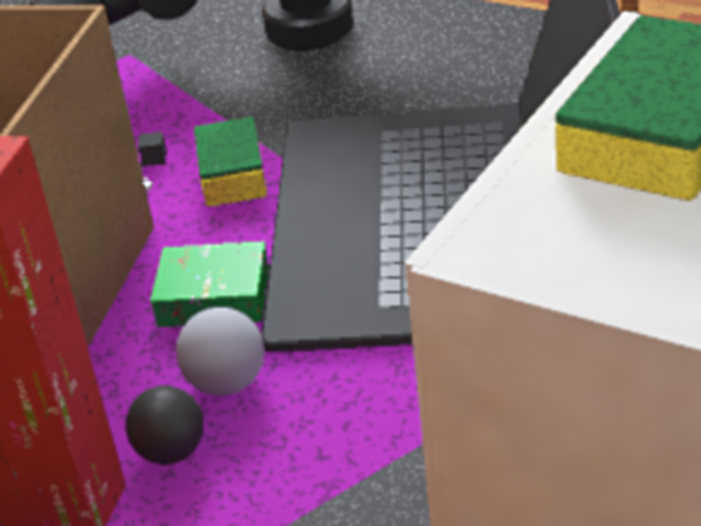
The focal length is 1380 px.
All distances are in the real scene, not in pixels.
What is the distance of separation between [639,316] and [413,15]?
0.97 metres

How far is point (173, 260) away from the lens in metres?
1.15

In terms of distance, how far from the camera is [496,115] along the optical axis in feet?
4.30

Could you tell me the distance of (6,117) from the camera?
3.918ft

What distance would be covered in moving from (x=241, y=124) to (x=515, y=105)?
26.0 centimetres

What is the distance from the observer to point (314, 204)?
48.08 inches

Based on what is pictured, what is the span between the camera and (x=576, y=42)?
112.5 cm

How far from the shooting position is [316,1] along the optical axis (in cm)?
146.7

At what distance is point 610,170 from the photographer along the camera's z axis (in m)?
0.67

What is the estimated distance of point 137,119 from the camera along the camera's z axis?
4.589 ft

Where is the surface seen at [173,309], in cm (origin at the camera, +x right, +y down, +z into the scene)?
(-14.3, 3.7, 111.0)

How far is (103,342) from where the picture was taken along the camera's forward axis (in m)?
1.11

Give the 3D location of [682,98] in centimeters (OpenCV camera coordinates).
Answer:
(15.7, -7.8, 66.8)

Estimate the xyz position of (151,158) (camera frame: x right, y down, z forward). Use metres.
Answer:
(-0.191, -0.100, 1.320)
